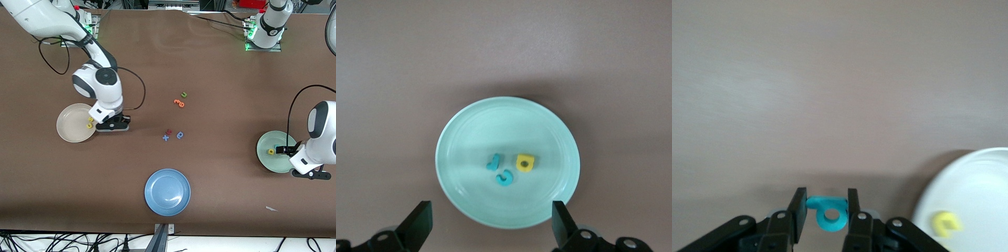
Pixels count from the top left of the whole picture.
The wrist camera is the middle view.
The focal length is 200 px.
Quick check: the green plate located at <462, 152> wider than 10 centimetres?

Yes.

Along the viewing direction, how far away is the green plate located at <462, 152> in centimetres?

29.6

